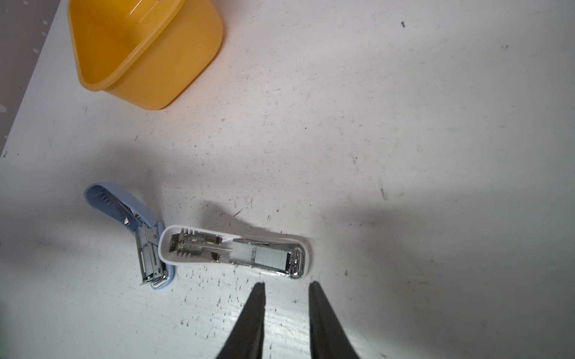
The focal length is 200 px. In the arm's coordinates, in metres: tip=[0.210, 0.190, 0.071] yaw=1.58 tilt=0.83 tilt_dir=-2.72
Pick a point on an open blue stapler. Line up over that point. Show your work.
Open blue stapler: pixel (133, 229)
Where the gripper would land: (317, 271)
Error right in the picture ≈ -0.179 m
Error up in the picture ≈ 0.031 m
Picture right, in the arm's axes = (cos(yaw), sin(yaw)) = (cos(1.58), sin(1.58)) = (-0.009, 1.000)
Picture up, in the arm's axes = (-sin(yaw), cos(yaw)) = (-1.000, -0.009)
Move = error right × picture right + error up × picture up = -0.179 × (-0.009, 1.000) + 0.031 × (-1.000, -0.009) = (-0.029, -0.179) m
Goal = tip + move = (0.210, 0.190) + (-0.029, -0.179) = (0.181, 0.011) m
Distance to move = √((-0.029)² + (-0.179)²) = 0.181 m
Lined up before moving (within 0.02 m)? 0.181 ≥ 0.02, so no
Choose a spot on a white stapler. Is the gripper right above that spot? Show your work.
White stapler: pixel (237, 248)
Where the gripper would land: (317, 271)
Error right in the picture ≈ -0.063 m
Error up in the picture ≈ 0.015 m
Picture right, in the arm's axes = (cos(yaw), sin(yaw)) = (cos(1.58), sin(1.58)) = (-0.009, 1.000)
Picture up, in the arm's axes = (-sin(yaw), cos(yaw)) = (-1.000, -0.009)
Move = error right × picture right + error up × picture up = -0.063 × (-0.009, 1.000) + 0.015 × (-1.000, -0.009) = (-0.014, -0.063) m
Goal = tip + move = (0.210, 0.190) + (-0.014, -0.063) = (0.196, 0.127) m
Distance to move = √((-0.014)² + (-0.063)²) = 0.065 m
Lined up (within 0.02 m)? 0.065 ≥ 0.02, so no
